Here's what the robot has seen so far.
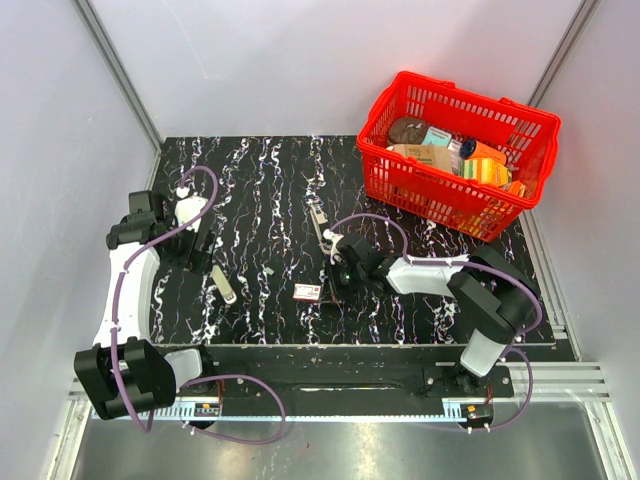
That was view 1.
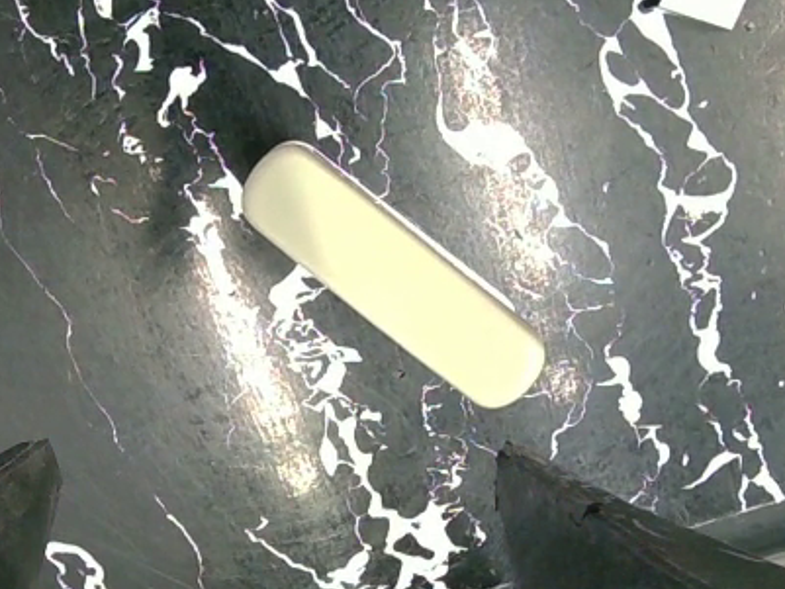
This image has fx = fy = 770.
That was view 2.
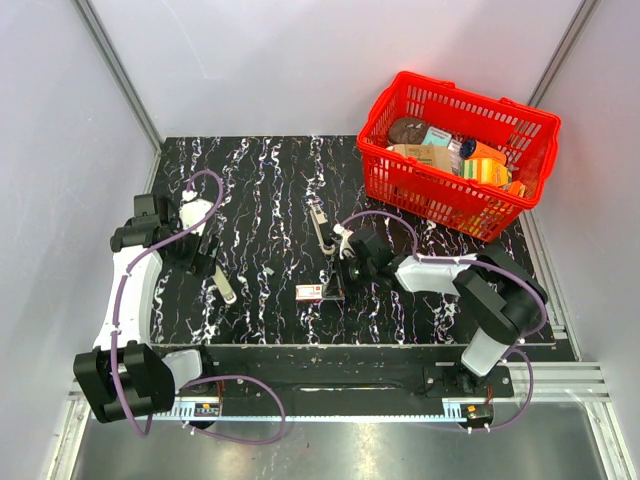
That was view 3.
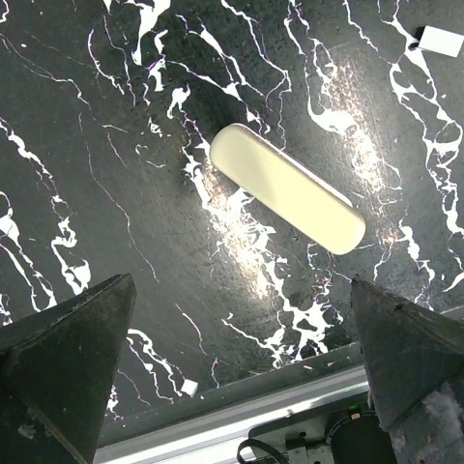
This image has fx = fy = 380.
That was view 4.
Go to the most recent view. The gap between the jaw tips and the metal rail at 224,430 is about 25.7 cm.
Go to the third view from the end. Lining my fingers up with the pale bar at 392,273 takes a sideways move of 3.4 cm to the right.
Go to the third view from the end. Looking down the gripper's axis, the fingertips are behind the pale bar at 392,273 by 8.3 cm.
